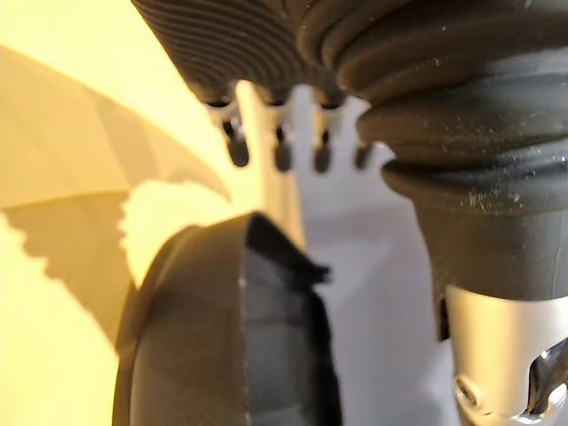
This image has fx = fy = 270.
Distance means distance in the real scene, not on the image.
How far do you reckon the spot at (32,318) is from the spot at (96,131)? 0.065 metres
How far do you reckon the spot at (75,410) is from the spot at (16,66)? 0.104 metres
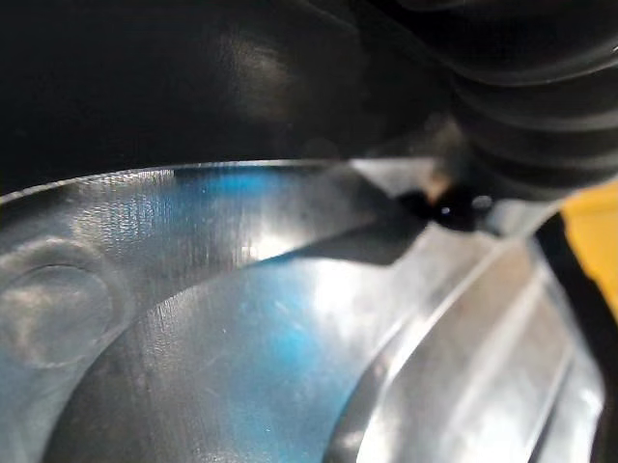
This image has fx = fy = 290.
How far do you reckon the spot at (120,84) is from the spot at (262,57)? 0.045 metres
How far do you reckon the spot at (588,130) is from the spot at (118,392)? 0.180 metres
